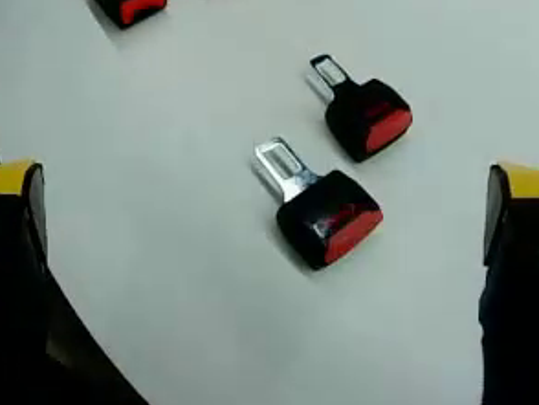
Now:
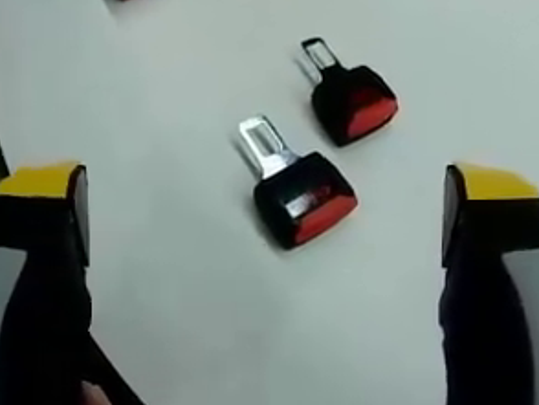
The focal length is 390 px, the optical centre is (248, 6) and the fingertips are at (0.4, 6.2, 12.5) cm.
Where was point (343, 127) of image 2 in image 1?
[361, 142]
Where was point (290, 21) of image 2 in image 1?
[295, 38]
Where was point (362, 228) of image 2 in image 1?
[389, 241]
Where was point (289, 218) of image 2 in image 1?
[317, 238]
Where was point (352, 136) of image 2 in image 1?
[371, 150]
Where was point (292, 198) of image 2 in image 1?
[318, 219]
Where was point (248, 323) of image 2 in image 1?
[278, 342]
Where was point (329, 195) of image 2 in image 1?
[354, 212]
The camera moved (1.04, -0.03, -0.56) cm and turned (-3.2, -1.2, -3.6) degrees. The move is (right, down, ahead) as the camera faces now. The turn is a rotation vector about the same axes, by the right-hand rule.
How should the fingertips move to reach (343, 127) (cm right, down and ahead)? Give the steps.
Same point in image 1: (361, 142)
Lens distortion: too large to triangulate
Depth ≈ 25.1 cm
Right of the camera ≈ 6.4 cm
Down from the camera ≈ 8.2 cm
Offset = (right, down, depth) - fingertips = (6.4, 8.2, 25.1) - (0.4, 6.2, 12.5) = (6.0, 2.0, 12.6) cm
If I closed now, would that point be between the fingertips? no
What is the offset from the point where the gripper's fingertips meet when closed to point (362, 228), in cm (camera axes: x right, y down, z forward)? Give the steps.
Same point in image 1: (389, 241)
Lens distortion: too large to triangulate
Depth ≈ 21.7 cm
Right of the camera ≈ 7.4 cm
Down from the camera ≈ 14.4 cm
Offset = (right, down, depth) - fingertips = (7.4, 14.4, 21.7) - (0.4, 6.2, 12.5) = (7.0, 8.2, 9.2) cm
If I closed now, would that point be between the fingertips? no
